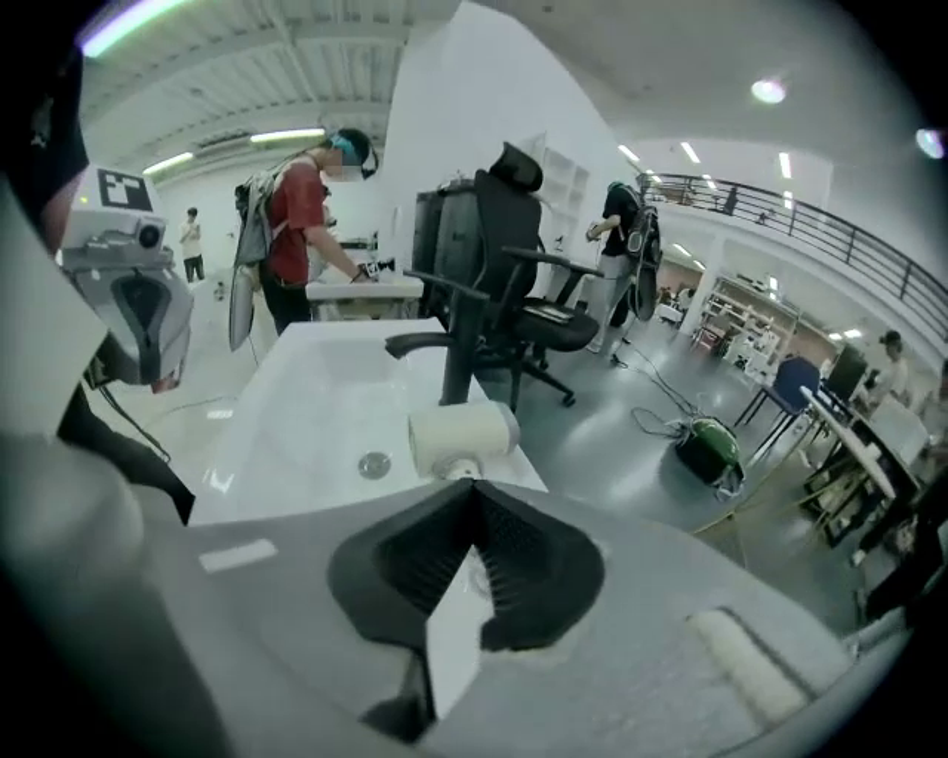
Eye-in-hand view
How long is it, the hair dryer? 11.9 cm end to end.
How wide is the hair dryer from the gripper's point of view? About 6.1 cm, judging by the image.
